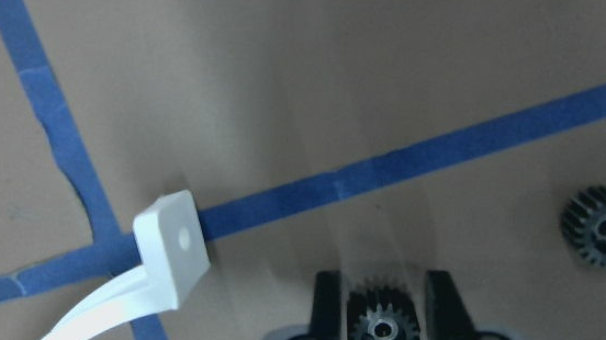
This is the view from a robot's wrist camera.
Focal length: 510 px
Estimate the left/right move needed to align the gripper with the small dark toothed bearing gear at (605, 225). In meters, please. The side offset from the fingertips to the small dark toothed bearing gear at (605, 225) works out to 0.065 m to the right.
